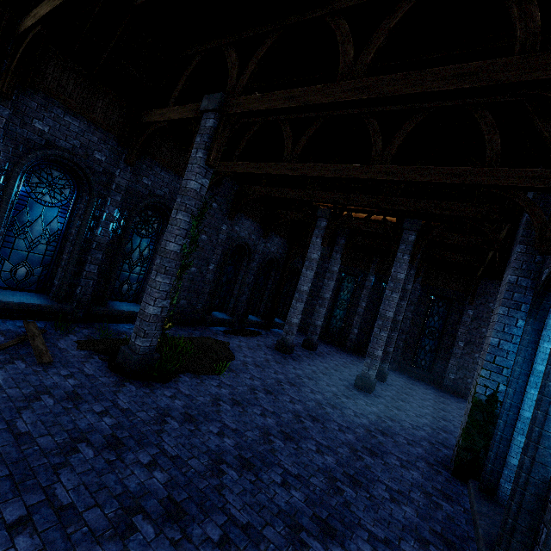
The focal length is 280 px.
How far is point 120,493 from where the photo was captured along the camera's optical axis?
135 inches

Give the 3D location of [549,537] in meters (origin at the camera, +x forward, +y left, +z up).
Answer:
(2.46, -2.45, -2.34)

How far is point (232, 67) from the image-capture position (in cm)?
693

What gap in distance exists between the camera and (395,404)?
10680mm

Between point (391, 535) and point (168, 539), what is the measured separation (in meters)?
3.26

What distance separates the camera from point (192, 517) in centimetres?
342

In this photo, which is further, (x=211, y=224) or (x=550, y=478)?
(x=211, y=224)

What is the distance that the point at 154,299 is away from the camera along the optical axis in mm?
6566

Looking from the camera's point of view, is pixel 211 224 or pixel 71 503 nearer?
pixel 71 503

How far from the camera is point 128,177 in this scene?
898 cm

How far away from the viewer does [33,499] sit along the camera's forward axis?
10.0 ft

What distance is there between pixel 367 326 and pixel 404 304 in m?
5.86

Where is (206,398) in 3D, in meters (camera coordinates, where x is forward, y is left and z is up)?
(6.52, 1.64, -2.90)

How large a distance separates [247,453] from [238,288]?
33.8ft

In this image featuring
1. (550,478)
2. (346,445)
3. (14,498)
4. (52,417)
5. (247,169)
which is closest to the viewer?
(14,498)

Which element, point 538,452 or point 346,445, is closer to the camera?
point 538,452

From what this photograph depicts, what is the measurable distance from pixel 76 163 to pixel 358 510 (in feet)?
33.5

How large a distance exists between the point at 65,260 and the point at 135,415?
5.59 metres

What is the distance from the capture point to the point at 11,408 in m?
4.29

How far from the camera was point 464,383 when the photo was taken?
15781 mm

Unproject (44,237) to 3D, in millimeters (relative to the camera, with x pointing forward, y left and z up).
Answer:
(7945, 6667, 1105)

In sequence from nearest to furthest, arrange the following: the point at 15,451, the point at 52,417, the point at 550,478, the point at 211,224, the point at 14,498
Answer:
the point at 14,498, the point at 550,478, the point at 15,451, the point at 52,417, the point at 211,224

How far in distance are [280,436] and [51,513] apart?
393 centimetres
